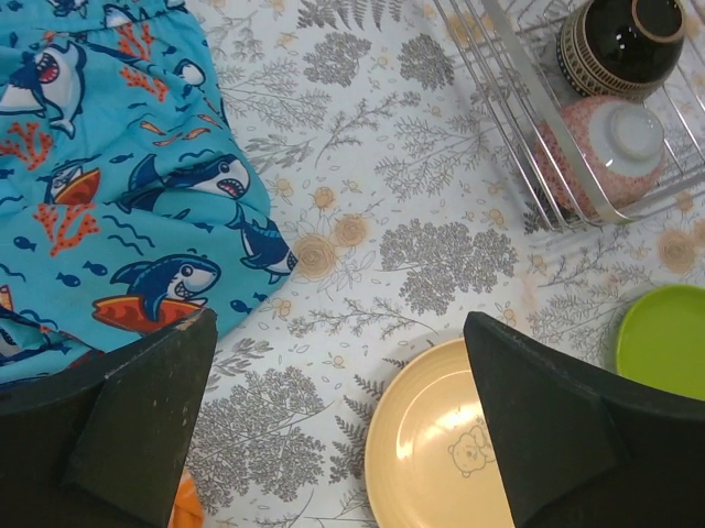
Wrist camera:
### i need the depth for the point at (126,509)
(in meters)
Approx. 0.089 meters

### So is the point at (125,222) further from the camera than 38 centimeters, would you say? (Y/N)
N

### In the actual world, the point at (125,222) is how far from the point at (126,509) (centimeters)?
Approx. 25.0 centimeters

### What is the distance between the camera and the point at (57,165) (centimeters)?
Approx. 34.0 centimeters

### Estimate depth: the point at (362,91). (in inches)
Approx. 16.4 inches

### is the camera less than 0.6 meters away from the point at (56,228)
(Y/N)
Y

